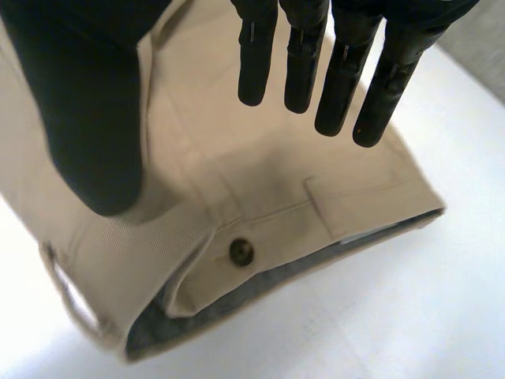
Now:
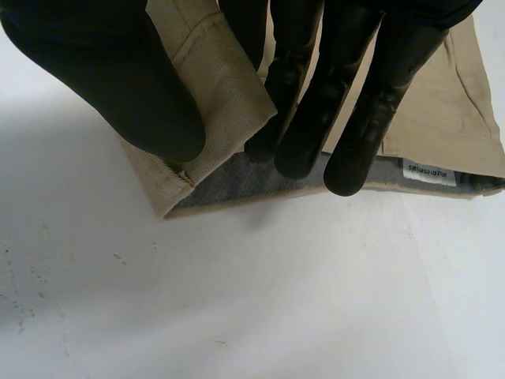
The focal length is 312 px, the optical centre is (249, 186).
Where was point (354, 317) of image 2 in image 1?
out of view
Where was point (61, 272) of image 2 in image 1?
out of view
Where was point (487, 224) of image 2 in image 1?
[460, 315]
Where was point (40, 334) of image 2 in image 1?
out of view
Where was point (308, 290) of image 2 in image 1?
out of view
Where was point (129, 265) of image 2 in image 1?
out of view
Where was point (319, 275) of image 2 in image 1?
out of view
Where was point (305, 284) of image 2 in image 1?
out of view
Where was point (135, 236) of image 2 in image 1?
out of view
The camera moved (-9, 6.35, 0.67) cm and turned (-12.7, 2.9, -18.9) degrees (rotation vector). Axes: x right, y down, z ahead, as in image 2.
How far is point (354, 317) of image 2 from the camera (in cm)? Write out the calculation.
Same point in image 1: out of view, so can't triangulate
Estimated depth ~ 19.3 cm
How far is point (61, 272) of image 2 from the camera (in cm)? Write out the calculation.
Same point in image 1: out of view, so can't triangulate
Estimated depth ~ 13.1 cm
